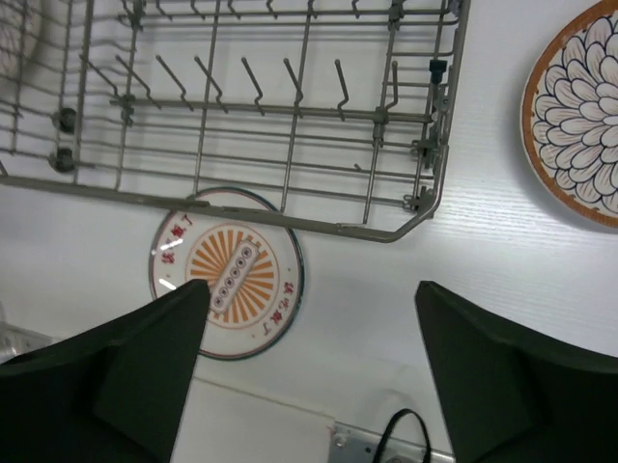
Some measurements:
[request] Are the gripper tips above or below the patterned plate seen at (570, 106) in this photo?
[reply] below
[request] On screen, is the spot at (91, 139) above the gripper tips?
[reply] yes
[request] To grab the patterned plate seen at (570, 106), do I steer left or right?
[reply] right
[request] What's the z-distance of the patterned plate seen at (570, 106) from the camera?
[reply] 0.347 m
